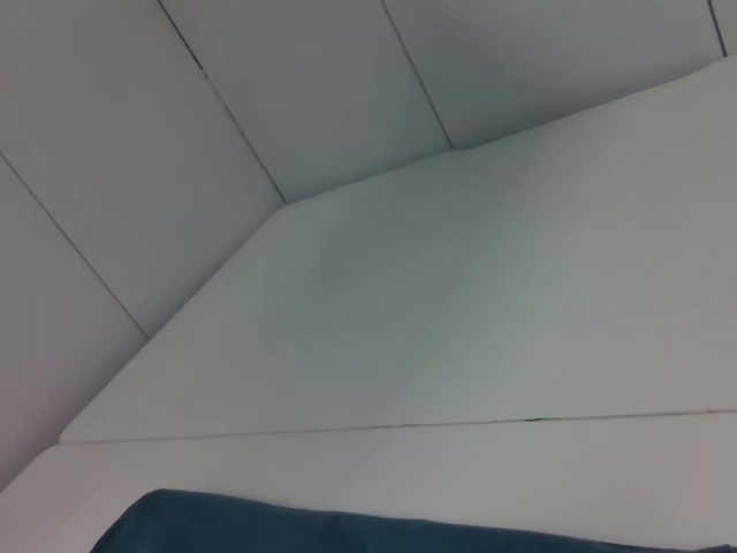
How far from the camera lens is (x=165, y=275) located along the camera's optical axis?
113.9 centimetres

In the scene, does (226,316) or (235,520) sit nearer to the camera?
(235,520)

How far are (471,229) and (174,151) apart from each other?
59.4 centimetres

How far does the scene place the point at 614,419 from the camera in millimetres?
458

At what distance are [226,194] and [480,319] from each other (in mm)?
728

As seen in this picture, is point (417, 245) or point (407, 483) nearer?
point (407, 483)

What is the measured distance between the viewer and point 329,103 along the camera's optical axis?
1.139 m

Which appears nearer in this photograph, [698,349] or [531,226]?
[698,349]

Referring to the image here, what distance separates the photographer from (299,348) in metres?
0.783

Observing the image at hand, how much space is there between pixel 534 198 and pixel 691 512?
47.7cm

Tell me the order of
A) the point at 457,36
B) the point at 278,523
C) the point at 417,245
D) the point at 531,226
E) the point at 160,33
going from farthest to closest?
the point at 160,33
the point at 457,36
the point at 417,245
the point at 531,226
the point at 278,523

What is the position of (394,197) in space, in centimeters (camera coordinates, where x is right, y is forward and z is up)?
(2.9, 104.6, 12.3)

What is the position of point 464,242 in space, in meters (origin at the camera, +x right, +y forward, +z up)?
(0.102, 0.794, 0.042)

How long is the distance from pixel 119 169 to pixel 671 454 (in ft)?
3.061

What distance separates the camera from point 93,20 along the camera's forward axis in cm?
108.5

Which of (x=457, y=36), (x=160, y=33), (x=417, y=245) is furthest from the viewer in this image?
(x=160, y=33)

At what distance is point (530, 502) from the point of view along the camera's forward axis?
0.435 meters

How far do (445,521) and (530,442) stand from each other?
78 mm

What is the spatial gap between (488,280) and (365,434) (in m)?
0.209

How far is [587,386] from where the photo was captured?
49.5cm

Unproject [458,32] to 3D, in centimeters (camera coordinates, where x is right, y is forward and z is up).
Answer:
(11.6, 97.2, 34.2)

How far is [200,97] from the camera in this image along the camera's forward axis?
1.218 metres

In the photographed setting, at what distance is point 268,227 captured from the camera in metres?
1.260
